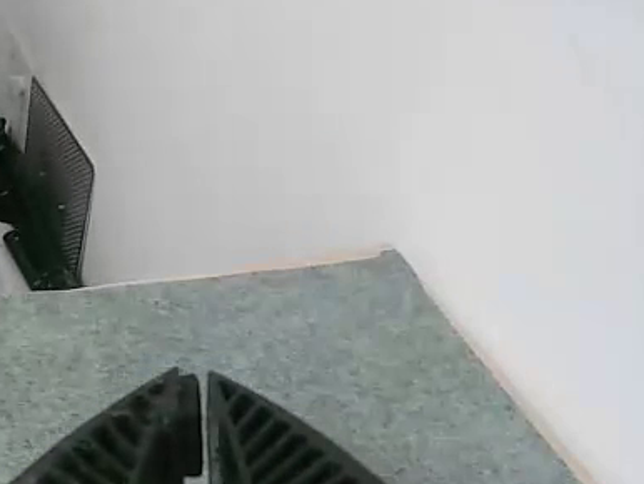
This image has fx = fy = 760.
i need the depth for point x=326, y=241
0.612 metres
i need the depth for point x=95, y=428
0.109 metres
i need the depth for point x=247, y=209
0.706 metres
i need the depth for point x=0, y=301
0.409 metres
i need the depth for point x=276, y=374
0.427 metres
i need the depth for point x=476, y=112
0.474 metres
